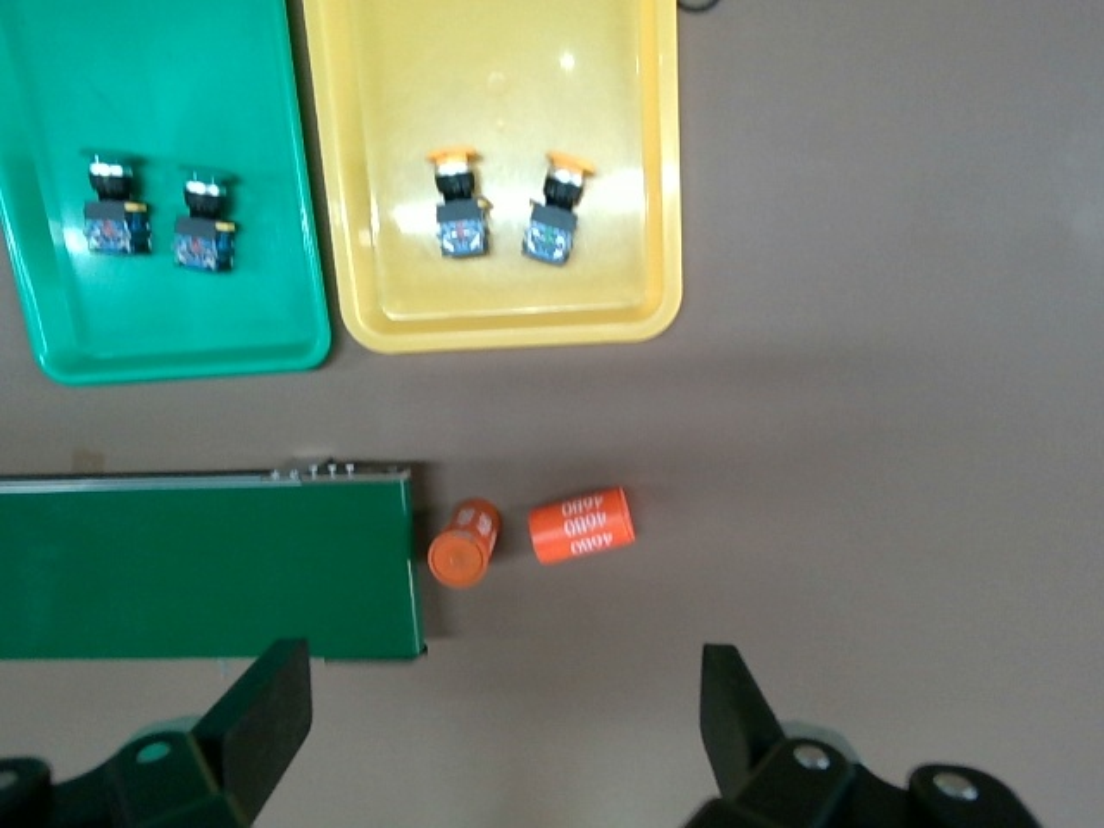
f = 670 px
Determine the physical width of the orange cylinder at x=589, y=525. Tell me briefly. -> In reality, the orange cylinder at x=589, y=525 is 47 mm wide.
Tell me how long the orange cylinder at x=589, y=525 is, end to end. Use a full sentence. -> In the real world, the longest dimension of the orange cylinder at x=589, y=525 is about 80 mm.
Say the depth of the green tray at x=181, y=87. Use a full sentence. -> The photo places the green tray at x=181, y=87 at a depth of 517 mm.
